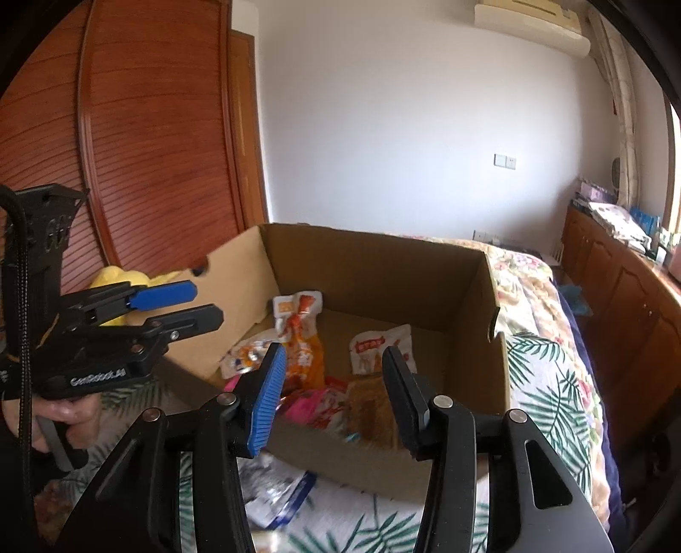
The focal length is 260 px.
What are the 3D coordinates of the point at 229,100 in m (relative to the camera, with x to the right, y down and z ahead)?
(-0.484, -0.846, 0.933)

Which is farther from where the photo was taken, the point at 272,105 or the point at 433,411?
the point at 272,105

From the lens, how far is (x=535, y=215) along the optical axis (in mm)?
1467

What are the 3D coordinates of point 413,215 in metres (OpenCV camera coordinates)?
(0.604, -0.509, 1.883)

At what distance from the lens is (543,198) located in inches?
54.23

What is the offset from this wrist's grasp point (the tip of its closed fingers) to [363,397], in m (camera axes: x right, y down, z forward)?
(0.025, 0.064, 0.083)

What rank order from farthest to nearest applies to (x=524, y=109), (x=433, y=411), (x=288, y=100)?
(x=288, y=100) > (x=524, y=109) > (x=433, y=411)

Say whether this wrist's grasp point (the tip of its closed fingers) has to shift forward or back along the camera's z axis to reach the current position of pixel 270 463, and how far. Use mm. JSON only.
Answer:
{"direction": "forward", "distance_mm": 52}

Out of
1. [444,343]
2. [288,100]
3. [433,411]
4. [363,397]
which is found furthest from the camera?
[288,100]

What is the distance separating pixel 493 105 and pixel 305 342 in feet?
6.275

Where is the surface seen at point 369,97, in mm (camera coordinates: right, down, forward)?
(258, -1313, 1519)

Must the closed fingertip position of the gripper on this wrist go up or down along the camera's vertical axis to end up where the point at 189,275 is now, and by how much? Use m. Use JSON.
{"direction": "up", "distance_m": 0.043}

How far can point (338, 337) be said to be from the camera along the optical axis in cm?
33.0

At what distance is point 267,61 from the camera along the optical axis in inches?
61.42

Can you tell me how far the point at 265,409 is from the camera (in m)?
0.081

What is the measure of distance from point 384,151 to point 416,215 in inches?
21.32

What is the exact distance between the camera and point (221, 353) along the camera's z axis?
29.8 cm

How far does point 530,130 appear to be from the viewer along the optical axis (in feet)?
3.878

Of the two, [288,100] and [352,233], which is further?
[288,100]

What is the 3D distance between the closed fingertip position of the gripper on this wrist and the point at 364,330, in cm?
21.6

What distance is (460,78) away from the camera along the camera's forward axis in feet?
3.952

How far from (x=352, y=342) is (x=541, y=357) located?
26.2 cm

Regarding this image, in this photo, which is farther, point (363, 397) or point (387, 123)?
point (387, 123)

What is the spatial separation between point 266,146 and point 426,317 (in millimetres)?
2191

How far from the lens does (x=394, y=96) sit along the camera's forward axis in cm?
145.8

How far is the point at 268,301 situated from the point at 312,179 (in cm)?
187.1

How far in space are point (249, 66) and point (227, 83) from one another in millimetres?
1039
